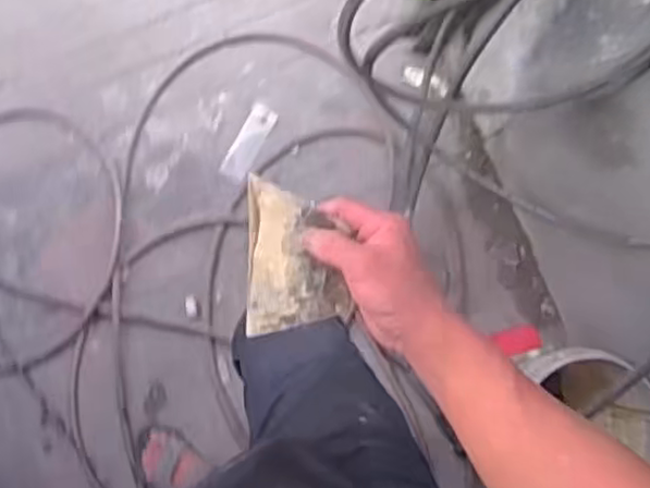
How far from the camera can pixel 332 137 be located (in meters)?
1.457

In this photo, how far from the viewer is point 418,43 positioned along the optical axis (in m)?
1.452

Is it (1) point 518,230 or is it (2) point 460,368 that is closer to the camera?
(2) point 460,368

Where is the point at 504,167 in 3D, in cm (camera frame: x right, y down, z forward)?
(33.7, -14.4, 146.3)

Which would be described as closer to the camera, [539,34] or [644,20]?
[644,20]

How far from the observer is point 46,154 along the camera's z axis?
1.345m

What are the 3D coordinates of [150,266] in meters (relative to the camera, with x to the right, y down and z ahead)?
(-0.305, 0.039, 1.334)

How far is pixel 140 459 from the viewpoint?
4.240ft

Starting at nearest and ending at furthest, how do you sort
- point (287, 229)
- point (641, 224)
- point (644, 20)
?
point (287, 229)
point (644, 20)
point (641, 224)

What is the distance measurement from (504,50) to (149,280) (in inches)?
28.08

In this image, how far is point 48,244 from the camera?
1313 millimetres

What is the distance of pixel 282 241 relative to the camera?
0.576 metres

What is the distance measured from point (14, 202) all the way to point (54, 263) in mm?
133

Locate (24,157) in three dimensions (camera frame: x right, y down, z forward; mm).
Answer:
(-531, -153, 1343)

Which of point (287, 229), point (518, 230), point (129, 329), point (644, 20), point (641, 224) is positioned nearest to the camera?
point (287, 229)

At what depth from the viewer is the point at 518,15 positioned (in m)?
1.203

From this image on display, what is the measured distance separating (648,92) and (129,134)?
2.760 feet

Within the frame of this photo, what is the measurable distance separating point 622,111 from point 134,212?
2.620 feet

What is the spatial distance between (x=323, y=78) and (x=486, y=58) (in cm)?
29.4

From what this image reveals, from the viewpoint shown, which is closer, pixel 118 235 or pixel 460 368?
pixel 460 368

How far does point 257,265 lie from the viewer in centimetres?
59.0

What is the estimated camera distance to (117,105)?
4.480 ft

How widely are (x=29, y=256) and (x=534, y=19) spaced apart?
0.908 meters
